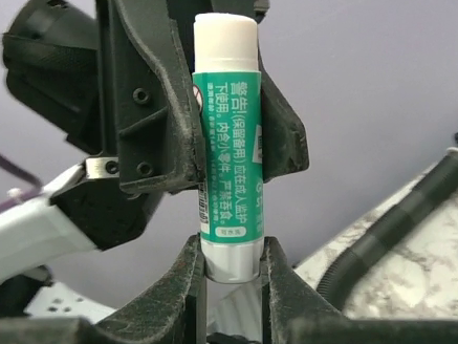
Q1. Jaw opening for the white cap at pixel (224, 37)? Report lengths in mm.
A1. 17

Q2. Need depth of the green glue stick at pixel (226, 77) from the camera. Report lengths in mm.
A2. 106

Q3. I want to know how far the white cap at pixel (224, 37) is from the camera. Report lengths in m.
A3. 0.105

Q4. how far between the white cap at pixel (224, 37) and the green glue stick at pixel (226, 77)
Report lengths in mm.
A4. 10

